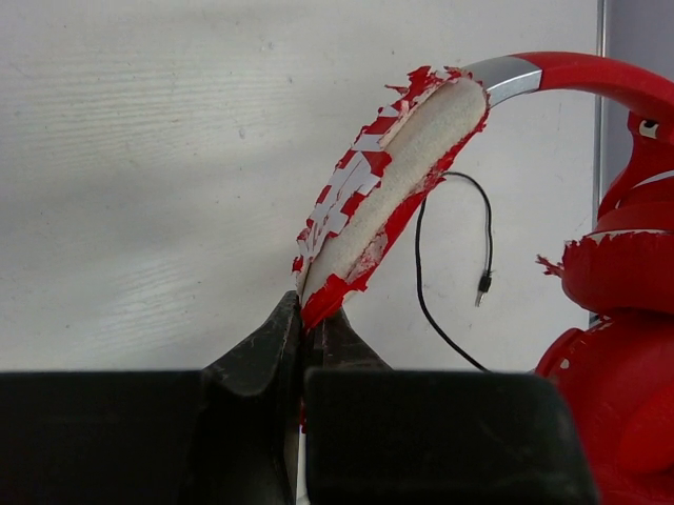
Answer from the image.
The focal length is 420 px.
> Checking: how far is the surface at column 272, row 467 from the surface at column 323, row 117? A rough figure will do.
The estimated distance from the surface at column 323, row 117 to the surface at column 272, row 467 is 244 millimeters.
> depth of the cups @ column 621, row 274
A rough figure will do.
The photo places the cups @ column 621, row 274 at a depth of 139 millimeters.
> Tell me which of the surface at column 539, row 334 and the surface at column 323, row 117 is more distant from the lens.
Of the surface at column 539, row 334 and the surface at column 323, row 117, the more remote from the camera is the surface at column 539, row 334.
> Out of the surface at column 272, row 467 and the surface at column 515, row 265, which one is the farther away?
Of the pair the surface at column 272, row 467 and the surface at column 515, row 265, the one farther out is the surface at column 515, row 265.
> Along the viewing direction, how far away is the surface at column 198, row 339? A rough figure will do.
From the lens, the surface at column 198, row 339 is about 268 millimeters away.
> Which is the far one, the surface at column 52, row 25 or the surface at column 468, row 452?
Out of the surface at column 52, row 25 and the surface at column 468, row 452, the one further from the camera is the surface at column 52, row 25.
